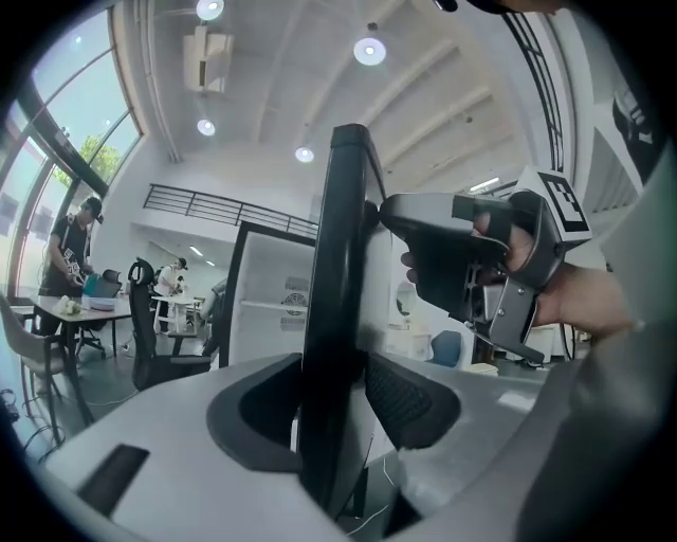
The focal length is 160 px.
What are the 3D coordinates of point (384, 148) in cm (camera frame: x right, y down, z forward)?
(151.6, -396.3, 425.9)

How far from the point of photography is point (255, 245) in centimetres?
36.5

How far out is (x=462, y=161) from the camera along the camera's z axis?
150.82 inches

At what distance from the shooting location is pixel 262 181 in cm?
434.0

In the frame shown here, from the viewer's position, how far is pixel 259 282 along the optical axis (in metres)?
0.50

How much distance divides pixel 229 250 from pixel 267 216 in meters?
1.52

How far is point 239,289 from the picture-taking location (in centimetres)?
30.9

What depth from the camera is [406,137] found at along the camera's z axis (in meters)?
3.73

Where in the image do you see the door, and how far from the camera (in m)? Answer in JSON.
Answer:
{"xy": [340, 245], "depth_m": 0.105}

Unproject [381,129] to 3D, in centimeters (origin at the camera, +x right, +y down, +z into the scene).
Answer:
(129.9, -420.1, 368.5)

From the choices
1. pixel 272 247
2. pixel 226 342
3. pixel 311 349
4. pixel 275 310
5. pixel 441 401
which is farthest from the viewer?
pixel 275 310

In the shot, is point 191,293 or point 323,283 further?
point 191,293

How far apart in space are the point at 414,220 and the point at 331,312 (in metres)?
0.09

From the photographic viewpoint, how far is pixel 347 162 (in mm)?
112

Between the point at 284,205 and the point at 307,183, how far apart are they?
3.979 ft

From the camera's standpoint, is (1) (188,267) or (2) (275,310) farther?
(1) (188,267)

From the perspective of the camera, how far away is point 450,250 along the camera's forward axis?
0.405 ft

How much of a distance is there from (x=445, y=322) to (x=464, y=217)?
2.42 meters
